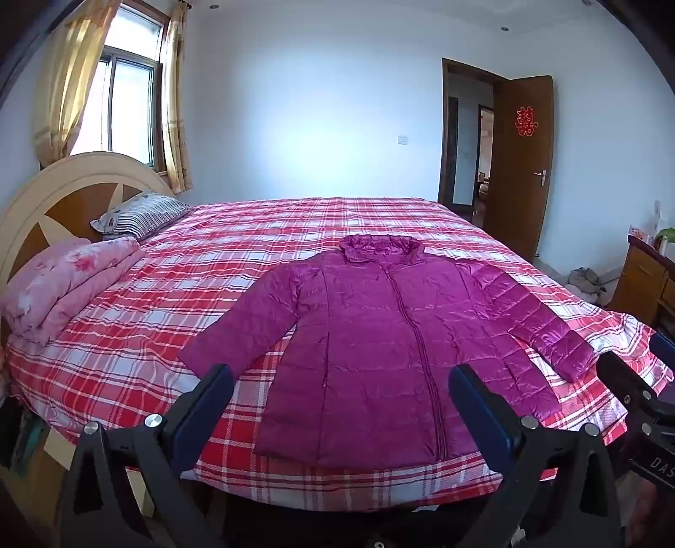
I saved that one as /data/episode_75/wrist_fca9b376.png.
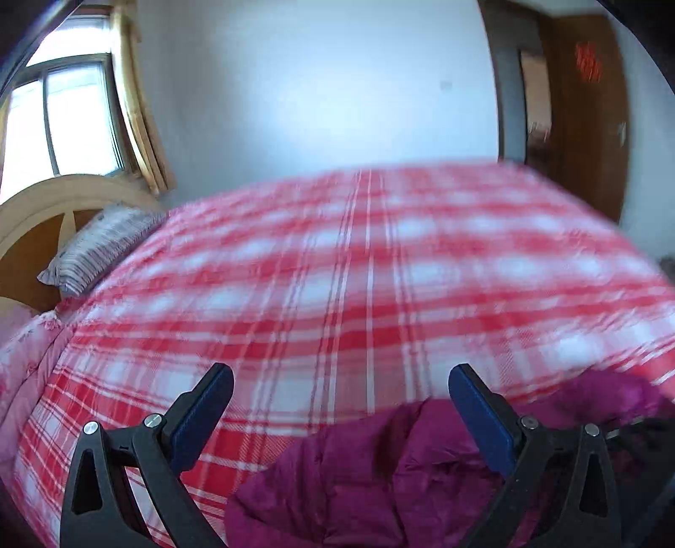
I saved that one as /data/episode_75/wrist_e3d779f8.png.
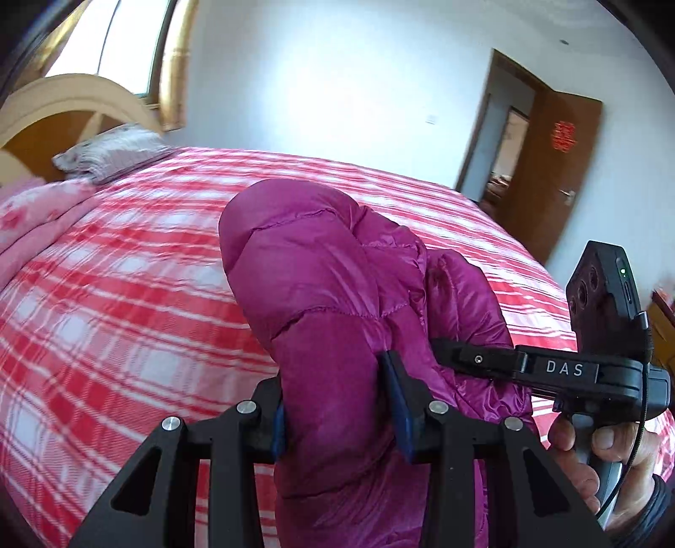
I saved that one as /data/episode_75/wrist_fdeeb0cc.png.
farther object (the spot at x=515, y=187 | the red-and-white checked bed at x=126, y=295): the spot at x=515, y=187
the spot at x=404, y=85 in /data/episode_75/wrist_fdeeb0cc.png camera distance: 1537 millimeters
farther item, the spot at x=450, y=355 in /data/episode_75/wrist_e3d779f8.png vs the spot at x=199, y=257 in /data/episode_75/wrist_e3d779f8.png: the spot at x=199, y=257 in /data/episode_75/wrist_e3d779f8.png
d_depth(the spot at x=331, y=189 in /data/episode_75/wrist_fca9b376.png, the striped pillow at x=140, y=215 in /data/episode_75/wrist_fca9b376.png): 1349 millimeters
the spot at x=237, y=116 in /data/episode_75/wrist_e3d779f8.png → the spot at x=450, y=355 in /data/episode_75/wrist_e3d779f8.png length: 1920 millimeters
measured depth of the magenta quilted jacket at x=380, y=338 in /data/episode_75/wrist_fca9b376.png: 344 millimeters
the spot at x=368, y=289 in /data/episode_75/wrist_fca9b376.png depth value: 465 millimeters
